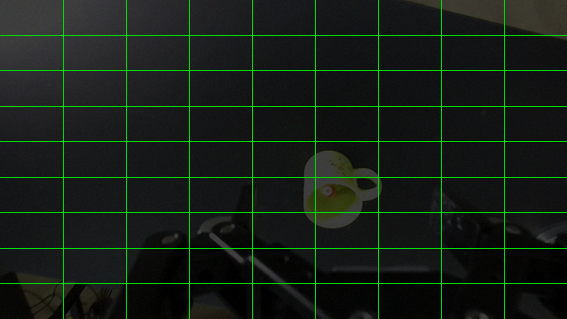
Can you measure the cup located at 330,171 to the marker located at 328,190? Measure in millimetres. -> about 39mm
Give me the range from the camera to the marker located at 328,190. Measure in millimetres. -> about 512mm
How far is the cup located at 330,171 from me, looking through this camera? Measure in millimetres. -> about 489mm
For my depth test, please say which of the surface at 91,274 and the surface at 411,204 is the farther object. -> the surface at 91,274
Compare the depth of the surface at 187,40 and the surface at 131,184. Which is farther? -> the surface at 131,184
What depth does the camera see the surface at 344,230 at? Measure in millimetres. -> about 633mm
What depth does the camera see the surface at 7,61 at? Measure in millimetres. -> about 492mm
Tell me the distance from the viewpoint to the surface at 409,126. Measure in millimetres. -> about 519mm
